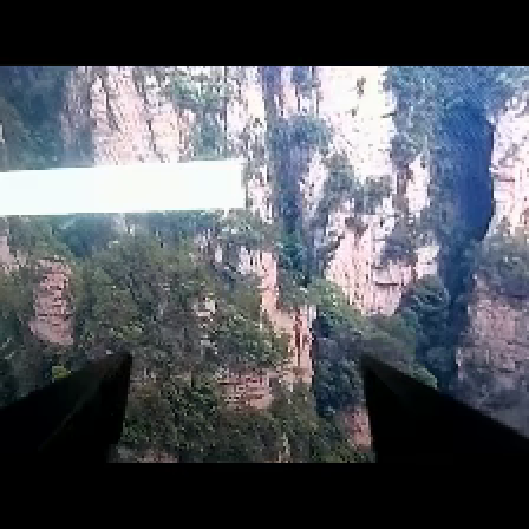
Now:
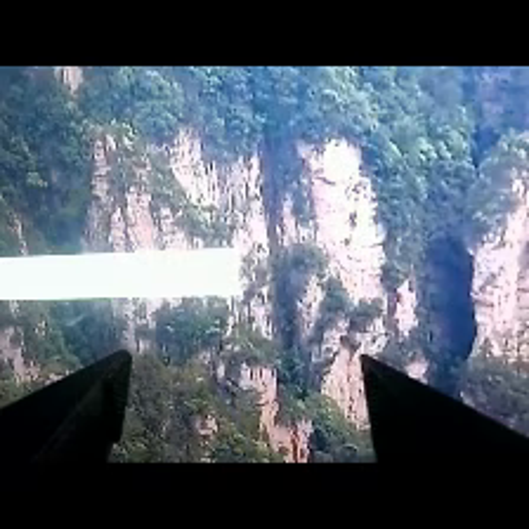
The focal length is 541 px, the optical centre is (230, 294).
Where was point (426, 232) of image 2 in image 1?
[442, 99]
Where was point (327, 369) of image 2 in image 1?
[331, 254]
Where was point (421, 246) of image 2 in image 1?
[436, 116]
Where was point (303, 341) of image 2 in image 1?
[305, 224]
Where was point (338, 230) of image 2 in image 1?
[344, 99]
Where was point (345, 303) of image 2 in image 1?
[351, 182]
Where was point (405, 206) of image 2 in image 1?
[418, 70]
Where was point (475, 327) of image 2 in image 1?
[493, 204]
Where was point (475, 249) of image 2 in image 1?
[496, 116]
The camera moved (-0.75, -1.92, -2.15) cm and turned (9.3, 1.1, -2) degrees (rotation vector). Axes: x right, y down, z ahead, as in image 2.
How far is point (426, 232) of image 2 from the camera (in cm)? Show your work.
Same point in image 1: (442, 99)
Lens distortion: small
Without the rotation = (442, 99) rotated by (-9.3, -1.1, 2) degrees = (426, 201)
Parallax in y = 201 - 232 = -31 px
Pixels from centre = 201 - 294 = -93 px
Depth = (focal length · move down - pixels from centre · move ahead) / parallax = (541 · (-1.92) - (-93) · (-2.15)) / (-31) = (-1038.72 - 199.95) / (-31) = -1238.67 / (-31) = 40.0 cm
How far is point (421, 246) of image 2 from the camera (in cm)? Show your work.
Same point in image 1: (436, 116)
Lens distortion: small
Without the rotation = (436, 116) rotated by (-9.3, -1.1, 2) degrees = (421, 217)
Parallax in y = 217 - 246 = -29 px
Pixels from centre = 217 - 294 = -77 px
Depth = (focal length · move down - pixels from centre · move ahead) / parallax = (541 · (-1.92) - (-77) · (-2.15)) / (-29) = (-1038.72 - 165.55) / (-29) = -1204.27 / (-29) = 41.5 cm
